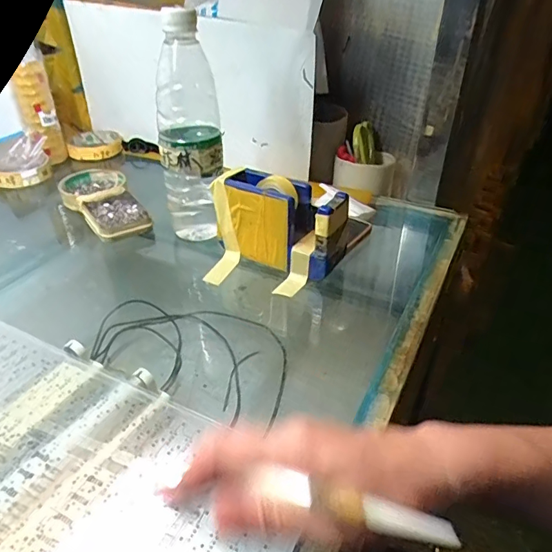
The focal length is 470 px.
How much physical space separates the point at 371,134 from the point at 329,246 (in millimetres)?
327

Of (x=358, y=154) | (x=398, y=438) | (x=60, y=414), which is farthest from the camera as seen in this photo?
(x=358, y=154)

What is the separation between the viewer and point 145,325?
64.3 centimetres

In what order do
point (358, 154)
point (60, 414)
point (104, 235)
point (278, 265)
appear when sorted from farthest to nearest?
point (358, 154) → point (104, 235) → point (278, 265) → point (60, 414)

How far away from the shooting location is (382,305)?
2.349 ft

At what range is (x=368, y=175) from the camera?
0.652m

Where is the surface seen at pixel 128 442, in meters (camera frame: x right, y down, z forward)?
(-0.098, 0.111, 0.313)

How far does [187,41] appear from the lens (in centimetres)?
45.5

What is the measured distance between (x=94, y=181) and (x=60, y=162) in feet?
0.417

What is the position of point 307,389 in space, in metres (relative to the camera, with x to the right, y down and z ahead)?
(0.039, 0.139, 0.576)

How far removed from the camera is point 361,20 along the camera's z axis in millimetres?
667

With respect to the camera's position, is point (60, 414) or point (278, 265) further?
point (278, 265)

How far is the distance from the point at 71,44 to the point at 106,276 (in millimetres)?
377

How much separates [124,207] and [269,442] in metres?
0.434

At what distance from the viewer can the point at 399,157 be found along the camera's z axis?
685 millimetres

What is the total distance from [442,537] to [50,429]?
0.259 m

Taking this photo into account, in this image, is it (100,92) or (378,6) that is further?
(100,92)

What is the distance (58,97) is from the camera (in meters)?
0.812

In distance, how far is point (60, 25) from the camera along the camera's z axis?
74.4 centimetres

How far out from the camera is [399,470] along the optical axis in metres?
0.229

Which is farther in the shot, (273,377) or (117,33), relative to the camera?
(117,33)

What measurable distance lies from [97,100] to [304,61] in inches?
16.03

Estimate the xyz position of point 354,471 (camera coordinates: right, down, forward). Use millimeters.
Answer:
(37, 92, 222)
